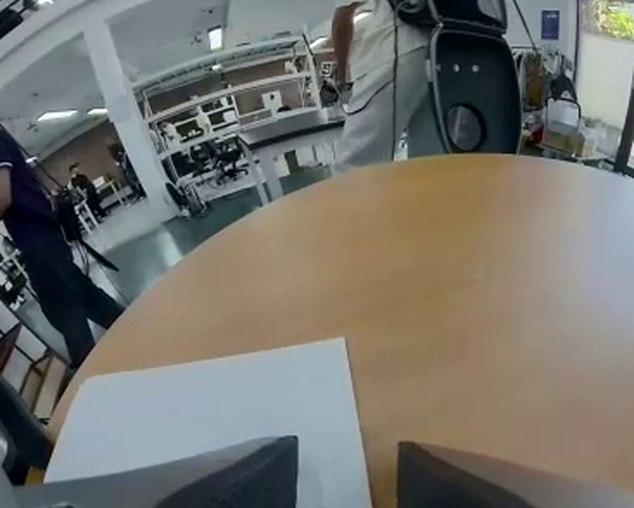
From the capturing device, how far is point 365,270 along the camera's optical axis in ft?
0.65

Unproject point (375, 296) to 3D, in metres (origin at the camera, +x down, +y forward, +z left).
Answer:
(0.028, 0.172, -0.040)

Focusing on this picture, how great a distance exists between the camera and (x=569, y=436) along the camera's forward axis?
0.07m

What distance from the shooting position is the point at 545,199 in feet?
0.77

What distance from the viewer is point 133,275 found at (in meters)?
2.09

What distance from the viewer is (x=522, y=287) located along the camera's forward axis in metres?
0.15

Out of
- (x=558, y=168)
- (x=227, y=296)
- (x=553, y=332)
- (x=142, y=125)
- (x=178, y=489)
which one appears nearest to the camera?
(x=178, y=489)

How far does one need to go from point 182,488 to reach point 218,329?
0.515 feet

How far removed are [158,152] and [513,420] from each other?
11.781 ft

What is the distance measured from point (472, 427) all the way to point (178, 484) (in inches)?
4.59

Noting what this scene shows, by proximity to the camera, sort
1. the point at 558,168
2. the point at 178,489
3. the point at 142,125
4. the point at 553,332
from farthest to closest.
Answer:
the point at 142,125 → the point at 558,168 → the point at 553,332 → the point at 178,489

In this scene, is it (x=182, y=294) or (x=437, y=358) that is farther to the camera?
(x=182, y=294)

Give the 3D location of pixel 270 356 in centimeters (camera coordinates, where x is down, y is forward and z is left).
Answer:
(6.3, 15.3, 3.0)

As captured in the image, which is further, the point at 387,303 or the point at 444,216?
the point at 444,216

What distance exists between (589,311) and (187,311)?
306 mm

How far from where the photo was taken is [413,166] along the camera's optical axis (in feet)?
1.19

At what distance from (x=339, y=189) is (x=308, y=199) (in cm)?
4.3

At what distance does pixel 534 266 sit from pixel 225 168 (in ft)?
11.26

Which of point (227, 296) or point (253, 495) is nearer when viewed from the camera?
point (253, 495)

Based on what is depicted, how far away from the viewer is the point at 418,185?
306mm

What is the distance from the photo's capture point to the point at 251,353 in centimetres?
15.8

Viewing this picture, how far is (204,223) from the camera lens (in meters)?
2.58

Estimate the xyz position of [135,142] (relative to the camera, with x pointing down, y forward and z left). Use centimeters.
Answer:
(-124.8, 252.4, 191.5)
